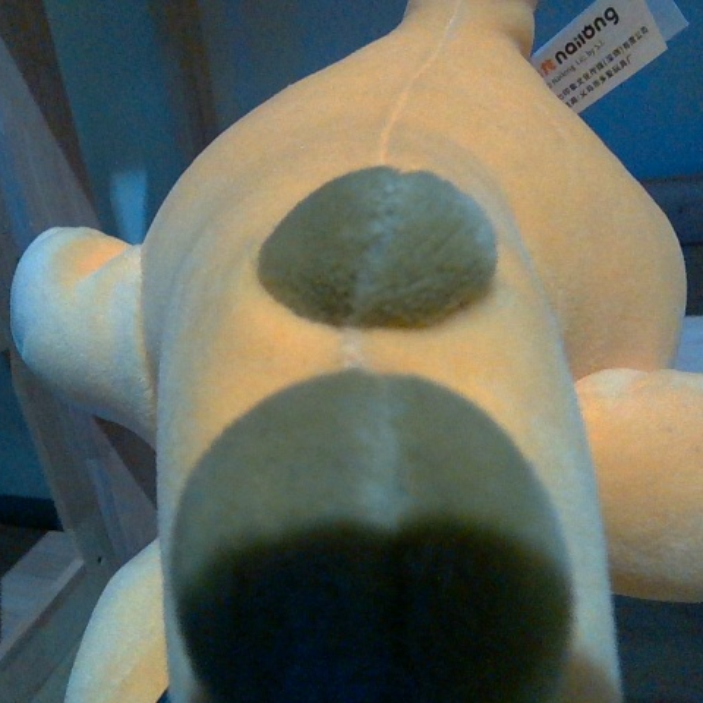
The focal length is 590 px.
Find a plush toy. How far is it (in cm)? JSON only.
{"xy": [378, 520], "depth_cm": 6.2}
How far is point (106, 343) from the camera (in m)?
0.12
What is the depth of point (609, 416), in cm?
9.5
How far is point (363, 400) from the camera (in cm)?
6.7
